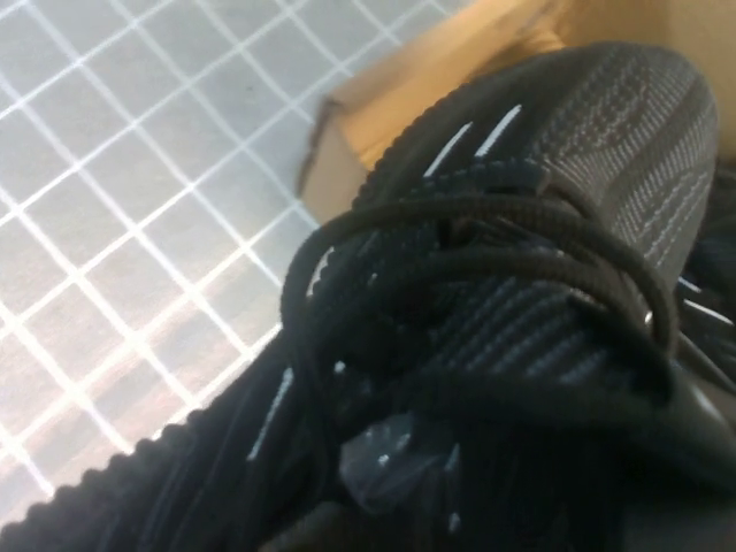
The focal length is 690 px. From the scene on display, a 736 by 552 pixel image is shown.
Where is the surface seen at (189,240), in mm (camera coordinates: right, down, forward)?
(-96, -24, 393)

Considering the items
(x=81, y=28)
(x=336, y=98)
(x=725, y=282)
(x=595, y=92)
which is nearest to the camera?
(x=595, y=92)

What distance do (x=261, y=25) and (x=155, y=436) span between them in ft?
0.821

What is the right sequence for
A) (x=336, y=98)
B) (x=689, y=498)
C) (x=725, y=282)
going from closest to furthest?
(x=689, y=498), (x=336, y=98), (x=725, y=282)

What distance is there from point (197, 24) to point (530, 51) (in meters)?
0.204

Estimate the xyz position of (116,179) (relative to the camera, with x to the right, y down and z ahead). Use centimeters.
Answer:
(-13.6, -5.9, 39.2)

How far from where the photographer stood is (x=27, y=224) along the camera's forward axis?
0.378 m

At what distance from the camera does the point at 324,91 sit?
42.5 cm

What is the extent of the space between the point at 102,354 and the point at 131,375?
0.062 ft

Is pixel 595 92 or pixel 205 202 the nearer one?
pixel 595 92

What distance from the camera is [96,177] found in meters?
0.390

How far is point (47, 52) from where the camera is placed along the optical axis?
1.305ft

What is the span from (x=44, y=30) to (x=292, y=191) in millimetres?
168

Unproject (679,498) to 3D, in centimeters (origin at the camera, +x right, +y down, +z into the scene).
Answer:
(3.7, 2.5, 8.0)

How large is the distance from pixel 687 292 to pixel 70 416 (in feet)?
1.088

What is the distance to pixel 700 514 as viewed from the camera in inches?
3.04

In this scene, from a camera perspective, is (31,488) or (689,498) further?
(31,488)

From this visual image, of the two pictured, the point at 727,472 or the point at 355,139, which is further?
the point at 355,139

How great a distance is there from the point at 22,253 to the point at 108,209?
1.97 inches

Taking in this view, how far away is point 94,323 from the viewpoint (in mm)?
375

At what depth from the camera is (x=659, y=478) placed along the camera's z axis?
84mm

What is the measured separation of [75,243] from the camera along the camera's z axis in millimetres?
381

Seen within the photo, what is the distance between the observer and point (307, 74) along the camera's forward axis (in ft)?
1.396
